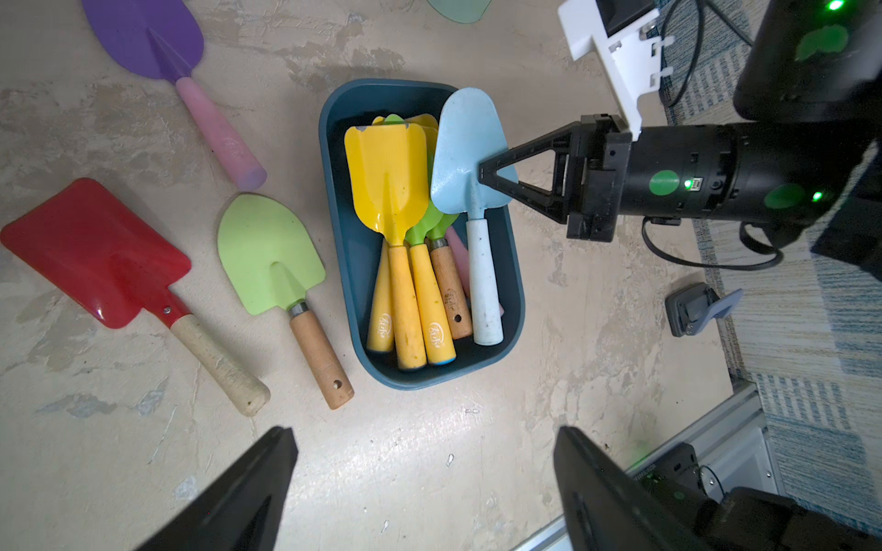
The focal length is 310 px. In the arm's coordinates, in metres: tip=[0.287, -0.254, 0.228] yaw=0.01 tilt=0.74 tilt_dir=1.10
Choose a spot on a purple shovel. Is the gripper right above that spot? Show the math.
Purple shovel: pixel (143, 33)
Spot straight below the gripper: (343, 367)
Offset right in the image ~ -0.166 m
Offset up in the image ~ 0.253 m
Image right, in the arm's axes = (cos(yaw), sin(yaw)) = (cos(0.01), sin(0.01)) = (1.000, 0.010)
Image up, in the arm's axes = (-sin(yaw), cos(yaw)) = (-0.010, 1.000)
Move = offset right * image right + offset up * image up = -0.166 * (1.000, 0.010) + 0.253 * (-0.010, 1.000) = (-0.169, 0.251) m
New position = tip + move = (0.287, -0.254) + (-0.169, 0.251) = (0.118, -0.003) m
Length of the move = sqrt((-0.169)**2 + 0.251**2) = 0.303 m
Lined up (within 0.02 m)? 0.303 >= 0.02, so no
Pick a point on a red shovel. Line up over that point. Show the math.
Red shovel: pixel (95, 248)
Spot straight below the gripper: (343, 367)
Offset right in the image ~ -0.174 m
Offset up in the image ~ 0.085 m
Image right, in the arm's axes = (cos(yaw), sin(yaw)) = (cos(0.01), sin(0.01)) = (1.000, 0.010)
Image up, in the arm's axes = (-sin(yaw), cos(yaw)) = (-0.010, 1.000)
Move = offset right * image right + offset up * image up = -0.174 * (1.000, 0.010) + 0.085 * (-0.010, 1.000) = (-0.175, 0.083) m
New position = tip + move = (0.287, -0.254) + (-0.175, 0.083) = (0.112, -0.171) m
Length of the move = sqrt((-0.175)**2 + 0.083**2) = 0.194 m
Lined up already (within 0.02 m)? 0.194 >= 0.02, so no
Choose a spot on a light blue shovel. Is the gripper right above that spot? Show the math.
Light blue shovel: pixel (465, 138)
Spot straight below the gripper: (343, 367)
Offset right in the image ~ 0.080 m
Offset up in the image ~ 0.173 m
Image right, in the arm's axes = (cos(yaw), sin(yaw)) = (cos(0.01), sin(0.01)) = (1.000, 0.010)
Image up, in the arm's axes = (-sin(yaw), cos(yaw)) = (-0.010, 1.000)
Move = offset right * image right + offset up * image up = 0.080 * (1.000, 0.010) + 0.173 * (-0.010, 1.000) = (0.078, 0.174) m
New position = tip + move = (0.287, -0.254) + (0.078, 0.174) = (0.365, -0.080) m
Length of the move = sqrt(0.078**2 + 0.174**2) = 0.191 m
Lined up (within 0.02 m)? 0.191 >= 0.02, so no
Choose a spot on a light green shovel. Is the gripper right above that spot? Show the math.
Light green shovel: pixel (270, 252)
Spot straight below the gripper: (343, 367)
Offset right in the image ~ -0.063 m
Offset up in the image ~ 0.092 m
Image right, in the arm's axes = (cos(yaw), sin(yaw)) = (cos(0.01), sin(0.01)) = (1.000, 0.010)
Image up, in the arm's axes = (-sin(yaw), cos(yaw)) = (-0.010, 1.000)
Move = offset right * image right + offset up * image up = -0.063 * (1.000, 0.010) + 0.092 * (-0.010, 1.000) = (-0.064, 0.091) m
New position = tip + move = (0.287, -0.254) + (-0.064, 0.091) = (0.223, -0.163) m
Length of the move = sqrt((-0.064)**2 + 0.091**2) = 0.111 m
Lined up (within 0.02 m)? 0.111 >= 0.02, so no
